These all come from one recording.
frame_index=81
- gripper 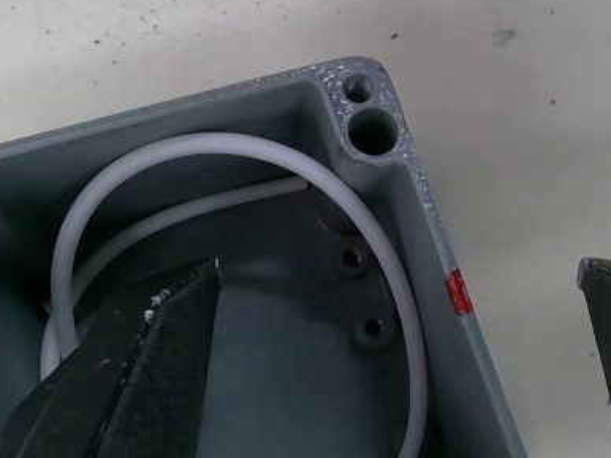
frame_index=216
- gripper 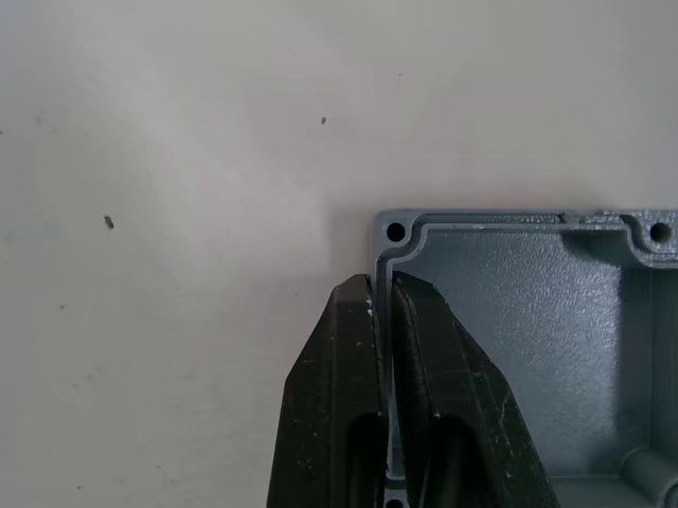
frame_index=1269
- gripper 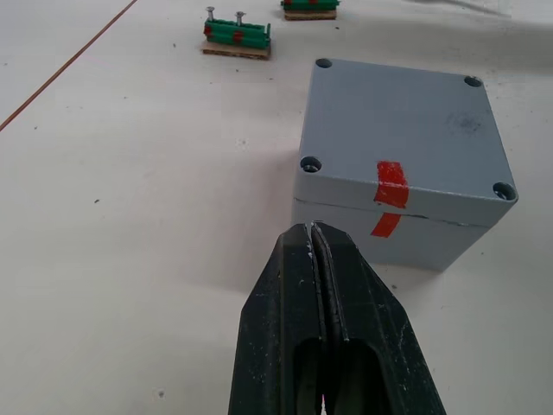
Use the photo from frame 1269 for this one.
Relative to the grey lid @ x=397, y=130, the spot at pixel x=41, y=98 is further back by 0.083m.
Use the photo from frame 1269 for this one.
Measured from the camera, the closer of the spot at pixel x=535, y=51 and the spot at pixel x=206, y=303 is the spot at pixel x=206, y=303.
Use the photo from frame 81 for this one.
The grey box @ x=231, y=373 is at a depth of 0.120m.
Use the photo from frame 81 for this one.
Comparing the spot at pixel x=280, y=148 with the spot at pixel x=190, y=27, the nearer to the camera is the spot at pixel x=280, y=148.
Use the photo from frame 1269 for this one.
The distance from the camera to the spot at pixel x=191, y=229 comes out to 0.161m.
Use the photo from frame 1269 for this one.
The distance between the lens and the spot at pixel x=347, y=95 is 0.141m.
